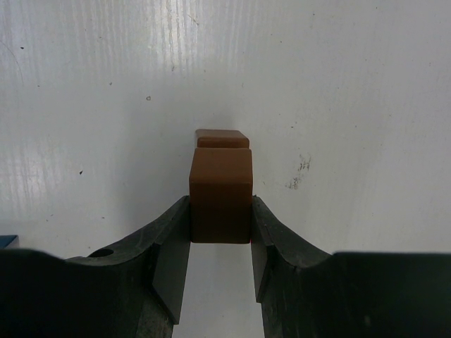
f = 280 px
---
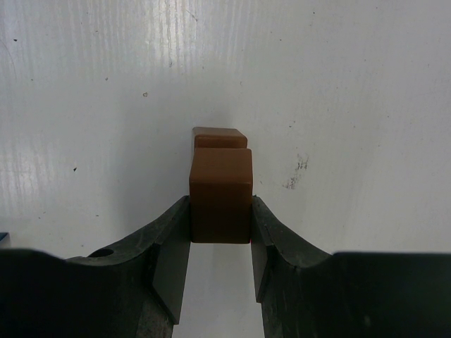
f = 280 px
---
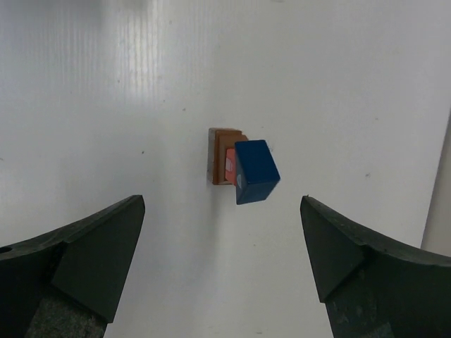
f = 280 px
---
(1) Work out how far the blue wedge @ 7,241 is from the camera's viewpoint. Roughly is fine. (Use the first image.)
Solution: 17 cm
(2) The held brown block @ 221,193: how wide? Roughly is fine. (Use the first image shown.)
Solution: 3 cm
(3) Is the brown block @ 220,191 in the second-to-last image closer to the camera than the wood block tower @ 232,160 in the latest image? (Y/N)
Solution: Y
